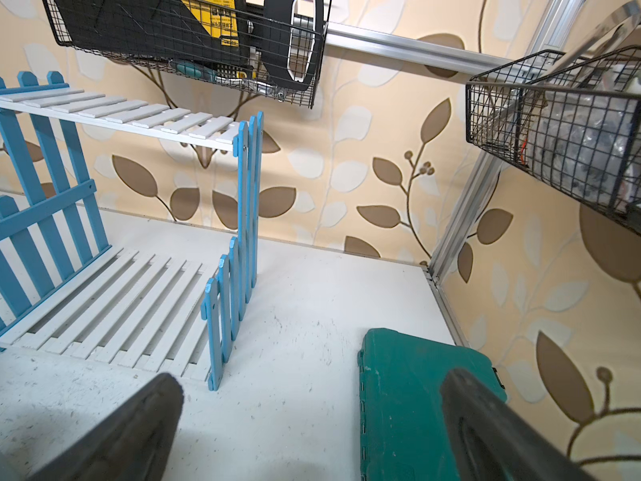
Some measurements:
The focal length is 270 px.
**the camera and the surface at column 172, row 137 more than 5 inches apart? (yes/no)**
yes

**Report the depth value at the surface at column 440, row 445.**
Roughly 30.6 centimeters from the viewpoint.

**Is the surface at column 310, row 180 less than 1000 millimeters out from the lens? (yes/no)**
yes

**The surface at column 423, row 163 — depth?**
Maybe 59.3 centimeters.

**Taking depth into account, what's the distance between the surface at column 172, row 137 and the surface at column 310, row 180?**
That's roughly 35.2 centimeters.

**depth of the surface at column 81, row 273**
About 44.6 centimeters from the camera.

